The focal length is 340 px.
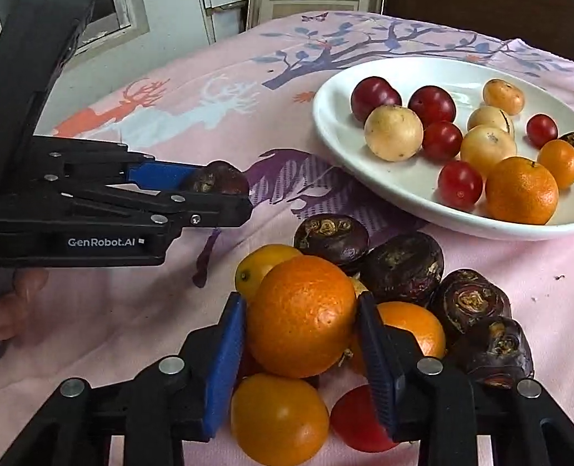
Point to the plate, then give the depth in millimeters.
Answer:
(411, 203), 168 millimeters

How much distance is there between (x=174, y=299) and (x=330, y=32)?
1.734 feet

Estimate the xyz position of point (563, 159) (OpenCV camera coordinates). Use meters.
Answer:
(0.194, -0.050, 0.179)

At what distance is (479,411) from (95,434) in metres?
0.093

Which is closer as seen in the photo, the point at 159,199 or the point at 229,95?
the point at 159,199

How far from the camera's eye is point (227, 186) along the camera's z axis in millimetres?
196

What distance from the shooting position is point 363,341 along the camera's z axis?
10.2cm

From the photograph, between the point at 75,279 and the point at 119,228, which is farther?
the point at 75,279

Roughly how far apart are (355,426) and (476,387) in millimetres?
52

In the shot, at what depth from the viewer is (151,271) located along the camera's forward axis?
0.650ft

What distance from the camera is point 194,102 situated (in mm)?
352

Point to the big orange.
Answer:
(303, 314)

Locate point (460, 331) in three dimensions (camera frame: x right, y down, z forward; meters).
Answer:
(0.074, 0.043, 0.130)

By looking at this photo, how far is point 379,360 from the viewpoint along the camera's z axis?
0.082 meters

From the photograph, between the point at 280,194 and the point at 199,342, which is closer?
the point at 199,342

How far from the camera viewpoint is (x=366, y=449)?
0.346ft

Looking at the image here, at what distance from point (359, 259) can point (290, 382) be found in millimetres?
79

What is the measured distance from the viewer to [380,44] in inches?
17.67

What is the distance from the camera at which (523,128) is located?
0.251 metres
